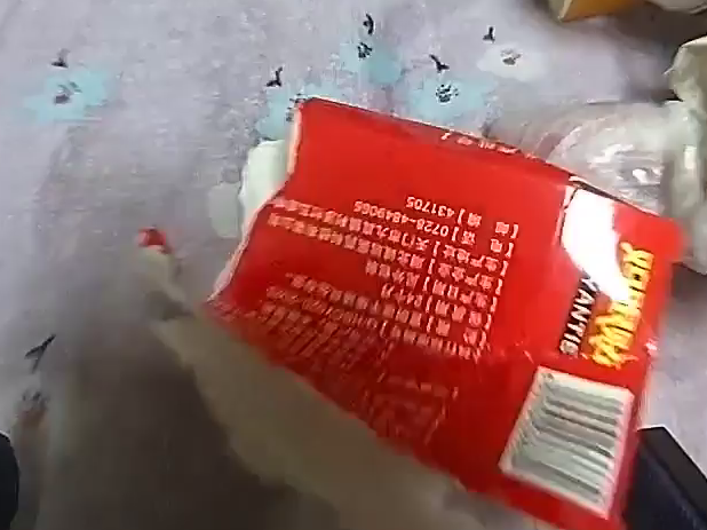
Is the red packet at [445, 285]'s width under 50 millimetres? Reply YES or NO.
NO
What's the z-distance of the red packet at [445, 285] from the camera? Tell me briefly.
Depth: 130 millimetres.
